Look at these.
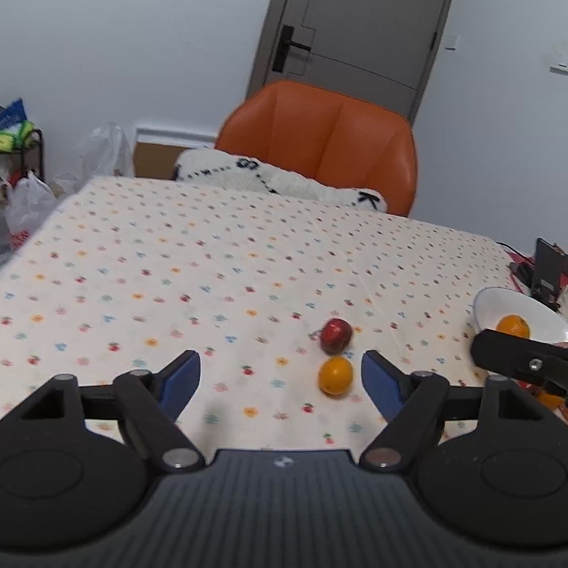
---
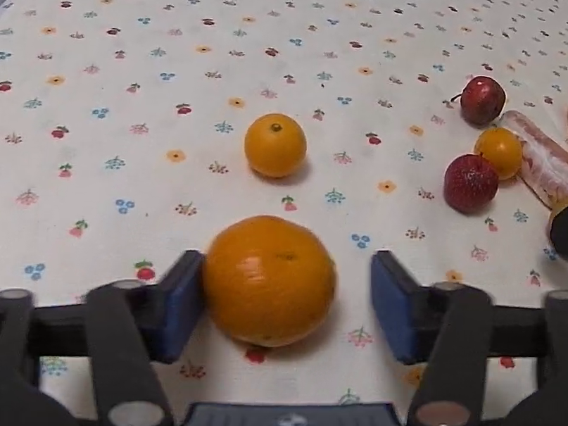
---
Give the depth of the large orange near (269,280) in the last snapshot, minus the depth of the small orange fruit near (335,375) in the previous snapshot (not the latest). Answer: -7.4 centimeters
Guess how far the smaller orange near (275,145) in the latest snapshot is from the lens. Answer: 20.5 centimeters
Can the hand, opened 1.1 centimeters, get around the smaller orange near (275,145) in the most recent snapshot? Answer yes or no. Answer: no
